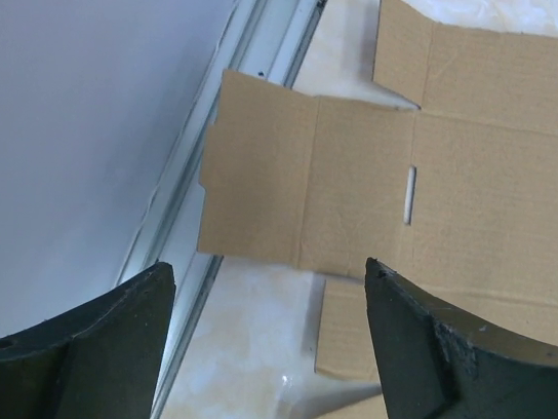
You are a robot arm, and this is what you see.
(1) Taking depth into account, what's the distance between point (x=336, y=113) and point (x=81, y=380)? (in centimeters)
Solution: 17.0 cm
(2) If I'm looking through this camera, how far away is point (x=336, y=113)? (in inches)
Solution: 8.2 in
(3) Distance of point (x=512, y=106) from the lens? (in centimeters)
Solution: 21.3 cm
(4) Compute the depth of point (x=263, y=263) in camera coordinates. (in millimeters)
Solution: 197 mm
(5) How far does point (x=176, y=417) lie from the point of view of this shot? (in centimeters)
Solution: 18.6 cm
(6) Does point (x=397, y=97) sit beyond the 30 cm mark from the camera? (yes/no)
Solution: No
